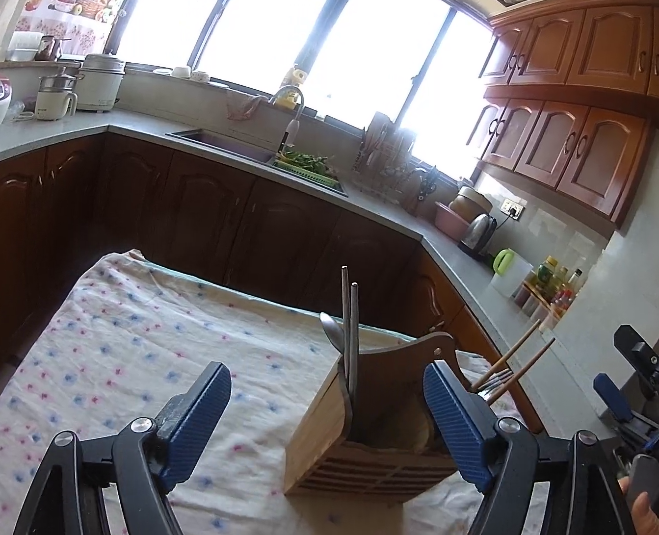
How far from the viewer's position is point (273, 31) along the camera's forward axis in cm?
139.4

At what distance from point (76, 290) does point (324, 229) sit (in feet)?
3.197

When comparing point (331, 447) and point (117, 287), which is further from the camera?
point (117, 287)

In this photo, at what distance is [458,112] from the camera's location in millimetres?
1660

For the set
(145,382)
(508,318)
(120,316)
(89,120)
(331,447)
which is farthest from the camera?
(89,120)

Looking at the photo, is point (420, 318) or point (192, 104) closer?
point (420, 318)

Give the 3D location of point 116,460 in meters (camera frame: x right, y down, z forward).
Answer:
(-0.056, 0.049, 0.052)

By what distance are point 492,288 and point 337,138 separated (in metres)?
1.082

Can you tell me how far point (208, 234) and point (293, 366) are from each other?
95.5 centimetres

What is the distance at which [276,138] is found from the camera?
1.499 metres

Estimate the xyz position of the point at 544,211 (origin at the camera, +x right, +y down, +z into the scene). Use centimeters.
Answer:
(107.9, -29.8, 122.4)

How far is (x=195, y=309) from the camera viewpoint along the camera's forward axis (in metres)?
0.393

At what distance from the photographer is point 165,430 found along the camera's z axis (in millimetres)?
68

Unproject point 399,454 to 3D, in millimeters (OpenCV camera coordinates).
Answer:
(52, 137, 188)

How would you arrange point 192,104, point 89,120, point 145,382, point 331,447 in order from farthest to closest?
1. point 192,104
2. point 89,120
3. point 145,382
4. point 331,447

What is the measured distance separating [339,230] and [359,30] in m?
1.326

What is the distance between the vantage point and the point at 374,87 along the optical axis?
1.591 metres

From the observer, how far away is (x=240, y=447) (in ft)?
0.819

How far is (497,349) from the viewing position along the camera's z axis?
65.3 centimetres

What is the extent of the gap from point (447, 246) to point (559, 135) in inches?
28.99

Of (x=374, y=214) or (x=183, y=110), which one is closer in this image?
(x=374, y=214)

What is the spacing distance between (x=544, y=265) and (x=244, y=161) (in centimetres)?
129.4

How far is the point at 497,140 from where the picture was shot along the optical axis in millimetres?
1297
